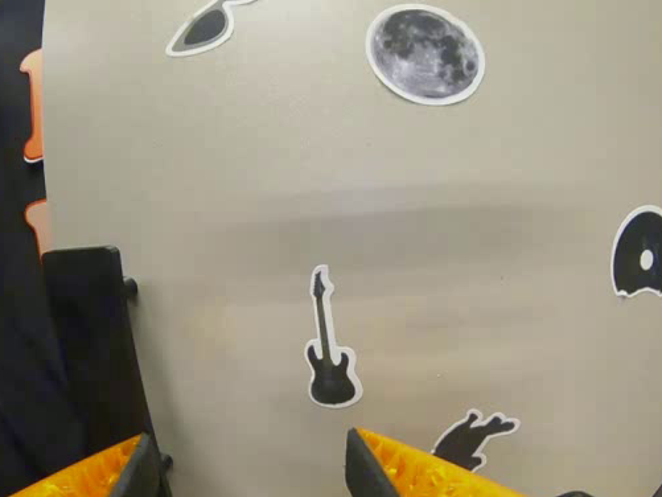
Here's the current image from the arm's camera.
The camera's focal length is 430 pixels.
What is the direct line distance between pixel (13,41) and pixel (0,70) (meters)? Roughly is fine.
0.08 meters.

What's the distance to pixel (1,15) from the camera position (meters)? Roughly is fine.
0.59 meters.

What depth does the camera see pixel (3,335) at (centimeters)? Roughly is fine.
67 centimeters.

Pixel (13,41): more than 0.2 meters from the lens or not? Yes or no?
Yes.

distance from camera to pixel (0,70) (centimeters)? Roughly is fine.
61 centimeters.

